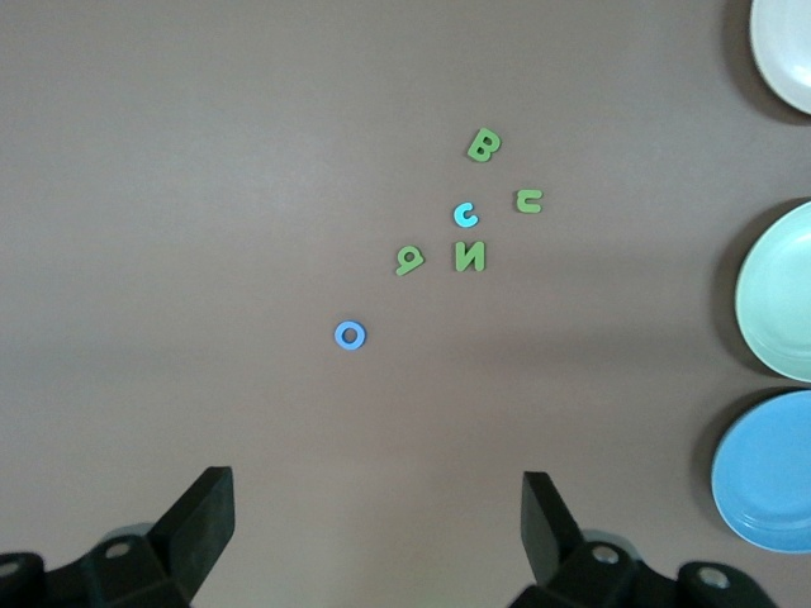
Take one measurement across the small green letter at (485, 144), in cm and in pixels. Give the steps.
Physical size: about 3.3 cm
Edge pixels: (477, 161), (492, 132)
Size in the image = sqrt((492 - 477)^2 + (161 - 132)^2) = 33 px
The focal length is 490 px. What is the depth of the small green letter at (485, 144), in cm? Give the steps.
Distance from the camera = focal length * physical size / size in the image = 490 * 3.3 / 33 = 49.0 cm
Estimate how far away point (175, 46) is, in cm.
50.0
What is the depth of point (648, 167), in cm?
50.9
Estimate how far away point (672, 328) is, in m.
0.540
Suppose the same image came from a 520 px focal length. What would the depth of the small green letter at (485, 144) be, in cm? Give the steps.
Distance from the camera = focal length * physical size / size in the image = 520 * 3.3 / 33 = 52.0 cm
